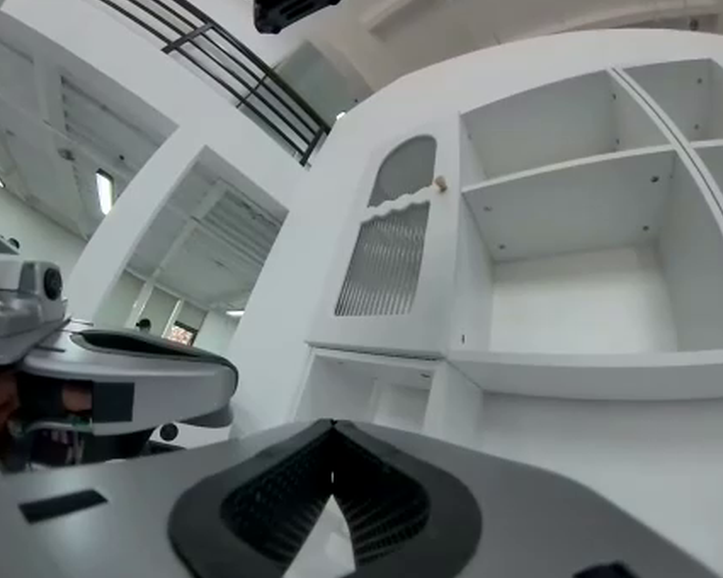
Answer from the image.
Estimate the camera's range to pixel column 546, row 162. 62.0 centimeters
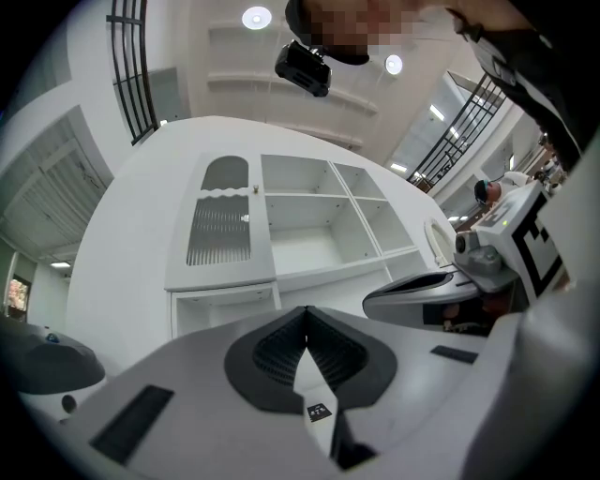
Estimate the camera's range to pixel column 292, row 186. 89.2 centimeters
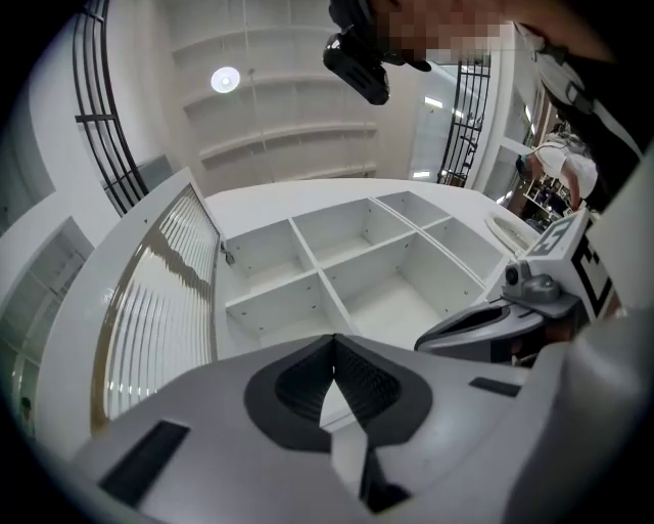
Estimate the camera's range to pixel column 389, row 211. 63.0 centimeters
